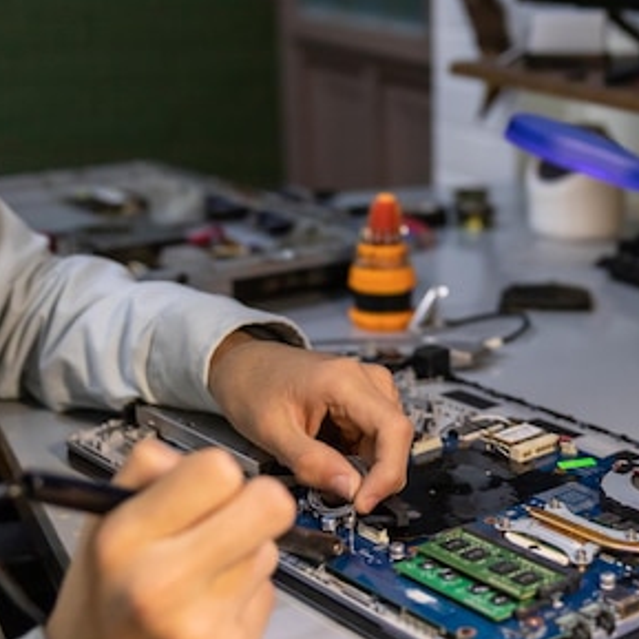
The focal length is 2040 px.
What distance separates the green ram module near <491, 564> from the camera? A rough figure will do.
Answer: roughly 874 millimeters
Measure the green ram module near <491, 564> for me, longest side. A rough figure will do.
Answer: roughly 60 millimeters
